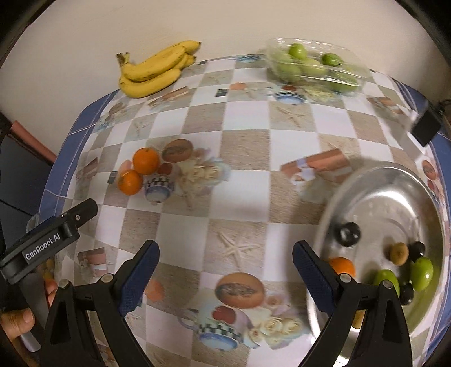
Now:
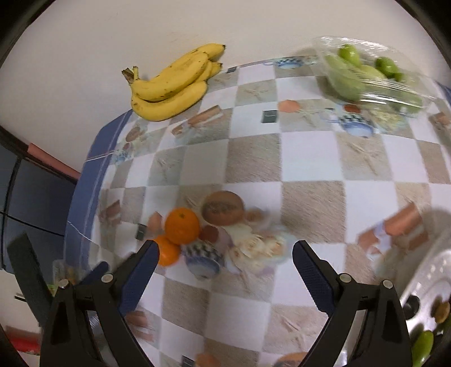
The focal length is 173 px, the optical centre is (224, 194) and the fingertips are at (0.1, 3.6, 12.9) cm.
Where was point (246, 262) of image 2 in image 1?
[190, 185]
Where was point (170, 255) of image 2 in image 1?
[133, 183]
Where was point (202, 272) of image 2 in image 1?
[156, 198]
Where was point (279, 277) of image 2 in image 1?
[215, 195]
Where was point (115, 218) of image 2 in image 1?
[92, 172]
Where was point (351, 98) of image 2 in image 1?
[289, 80]
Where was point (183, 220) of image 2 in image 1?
[147, 153]
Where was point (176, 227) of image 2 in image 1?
[141, 159]
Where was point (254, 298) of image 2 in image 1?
[194, 215]
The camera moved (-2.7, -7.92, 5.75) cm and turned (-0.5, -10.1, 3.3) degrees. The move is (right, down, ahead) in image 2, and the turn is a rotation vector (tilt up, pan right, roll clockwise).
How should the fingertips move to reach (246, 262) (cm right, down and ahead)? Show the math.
Match in image 1: (190, 185)
Lens distortion: small
With the camera's turn undone = (190, 185) rotated by (0.5, 10.1, -3.3) degrees = (220, 185)
Shift in y = 185 - 262 = -77 px
Pixels from centre = 185 - 194 = -9 px
Depth = (focal length * move down - pixels from centre * move ahead) / shift = (173 * (-7.92) - (-9) * 5.75) / (-77) = (-1370.16 - (-51.75)) / (-77) = -1318.41 / (-77) = 17.1 cm
Right of the camera ≈ 2.3 cm
Down from the camera ≈ 7.1 cm
Offset = (right, down, depth) - fingertips = (2.3, 7.1, 17.1) - (0.1, 3.6, 12.9) = (2.2, 3.5, 4.2) cm
Between the fingers? no
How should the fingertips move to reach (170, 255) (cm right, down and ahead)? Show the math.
Match in image 1: (133, 183)
Lens distortion: too large to triangulate
Estimated depth ≈ 17.5 cm
Right of the camera ≈ -6.0 cm
Down from the camera ≈ 6.7 cm
Offset = (right, down, depth) - fingertips = (-6.0, 6.7, 17.5) - (0.1, 3.6, 12.9) = (-6.1, 3.1, 4.6) cm
Between the fingers? no
